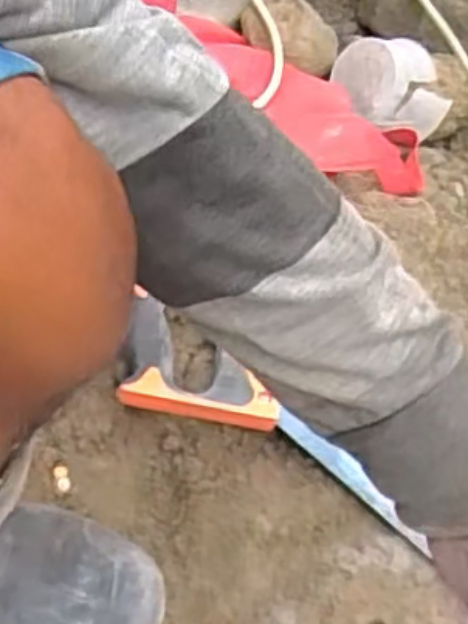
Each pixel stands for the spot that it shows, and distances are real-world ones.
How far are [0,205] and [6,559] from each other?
1.394 ft

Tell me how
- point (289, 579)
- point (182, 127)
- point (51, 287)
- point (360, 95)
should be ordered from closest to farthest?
point (51, 287), point (182, 127), point (289, 579), point (360, 95)

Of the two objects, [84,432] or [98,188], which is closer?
[98,188]

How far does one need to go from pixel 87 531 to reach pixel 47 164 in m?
0.442

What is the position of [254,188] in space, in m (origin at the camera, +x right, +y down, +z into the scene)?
(0.007, -0.043, 0.314)

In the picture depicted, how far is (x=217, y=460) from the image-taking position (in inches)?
27.94

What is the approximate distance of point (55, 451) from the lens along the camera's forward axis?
70.3cm

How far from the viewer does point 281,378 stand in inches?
14.14

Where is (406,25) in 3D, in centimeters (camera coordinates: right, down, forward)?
(18.9, -31.1, 95.8)

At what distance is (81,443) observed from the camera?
0.707 meters

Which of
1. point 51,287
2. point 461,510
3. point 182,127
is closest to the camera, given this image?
point 51,287

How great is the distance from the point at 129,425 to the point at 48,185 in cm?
50.0

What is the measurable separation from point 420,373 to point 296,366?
46 millimetres

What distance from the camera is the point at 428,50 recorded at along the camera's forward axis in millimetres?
958

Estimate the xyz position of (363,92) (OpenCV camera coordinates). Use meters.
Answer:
(0.134, -0.227, 0.918)

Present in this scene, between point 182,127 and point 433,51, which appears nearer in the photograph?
point 182,127

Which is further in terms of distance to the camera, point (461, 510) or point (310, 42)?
point (310, 42)

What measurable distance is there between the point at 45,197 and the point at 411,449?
193mm

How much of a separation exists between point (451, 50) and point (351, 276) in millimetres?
699

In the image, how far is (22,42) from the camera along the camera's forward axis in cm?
25.5

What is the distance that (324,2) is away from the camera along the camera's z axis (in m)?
1.070

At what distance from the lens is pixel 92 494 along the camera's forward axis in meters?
0.689

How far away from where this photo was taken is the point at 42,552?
0.611 metres
